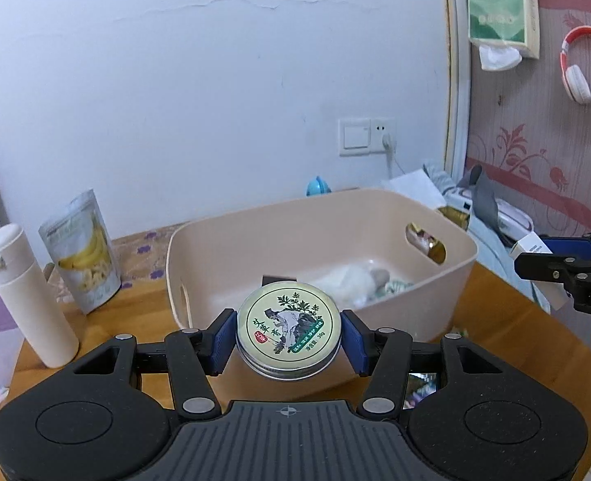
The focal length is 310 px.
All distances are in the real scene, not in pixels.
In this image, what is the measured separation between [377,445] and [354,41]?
2.451 ft

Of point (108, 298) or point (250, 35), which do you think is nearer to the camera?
point (108, 298)

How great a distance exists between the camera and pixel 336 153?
0.706 meters

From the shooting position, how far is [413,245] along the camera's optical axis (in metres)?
0.387

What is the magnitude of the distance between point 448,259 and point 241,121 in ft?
1.545

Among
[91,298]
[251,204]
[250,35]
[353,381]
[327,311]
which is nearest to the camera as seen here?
[327,311]

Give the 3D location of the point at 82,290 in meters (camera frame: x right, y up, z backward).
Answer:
(-0.306, -0.072, -0.359)

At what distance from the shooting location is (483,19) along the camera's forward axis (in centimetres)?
48.1

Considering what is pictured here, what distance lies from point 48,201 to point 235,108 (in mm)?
439

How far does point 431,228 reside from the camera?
0.348 metres

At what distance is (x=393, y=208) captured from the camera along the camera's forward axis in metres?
0.406

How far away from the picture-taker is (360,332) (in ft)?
0.373

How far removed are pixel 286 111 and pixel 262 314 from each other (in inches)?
22.28

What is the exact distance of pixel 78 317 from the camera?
0.361 m

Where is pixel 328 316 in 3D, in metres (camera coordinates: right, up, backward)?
(0.015, -0.035, -0.137)

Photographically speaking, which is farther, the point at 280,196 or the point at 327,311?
the point at 280,196

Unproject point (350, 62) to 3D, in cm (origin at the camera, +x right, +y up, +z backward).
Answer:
(12.8, 41.1, -61.1)

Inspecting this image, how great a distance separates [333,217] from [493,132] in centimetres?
63.5

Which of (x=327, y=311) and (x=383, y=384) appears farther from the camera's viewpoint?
(x=327, y=311)

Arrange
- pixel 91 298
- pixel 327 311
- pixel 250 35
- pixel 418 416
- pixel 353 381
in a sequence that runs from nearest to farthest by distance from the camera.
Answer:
pixel 418 416 → pixel 327 311 → pixel 353 381 → pixel 91 298 → pixel 250 35

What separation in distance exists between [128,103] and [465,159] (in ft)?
2.969

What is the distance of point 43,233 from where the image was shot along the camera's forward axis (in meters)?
0.298

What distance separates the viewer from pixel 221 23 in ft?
1.550
